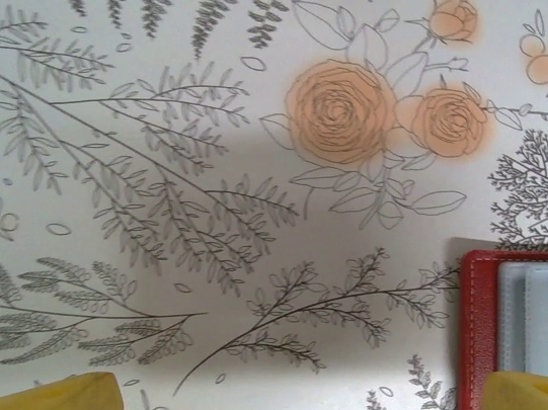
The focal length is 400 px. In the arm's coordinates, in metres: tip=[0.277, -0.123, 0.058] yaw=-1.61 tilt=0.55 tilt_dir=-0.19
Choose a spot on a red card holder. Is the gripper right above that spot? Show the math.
Red card holder: pixel (479, 268)
Spot straight below the gripper: (303, 353)
Error right in the image ≈ 0.064 m
Error up in the image ≈ 0.029 m
Image right, in the arm's axes = (cos(yaw), sin(yaw)) = (cos(-1.61), sin(-1.61)) = (-0.039, -0.999)
Image up, in the arm's axes = (-sin(yaw), cos(yaw)) = (0.999, -0.039)
Move = error right · image right + error up · image up = 0.064 · (-0.039, -0.999) + 0.029 · (0.999, -0.039) = (0.026, -0.065) m
Target = tip + move = (0.277, -0.123) + (0.026, -0.065) = (0.303, -0.188) m
Length of the move = √(0.026² + (-0.065)²) = 0.070 m
Lined up (within 0.02 m)? 0.070 ≥ 0.02, so no
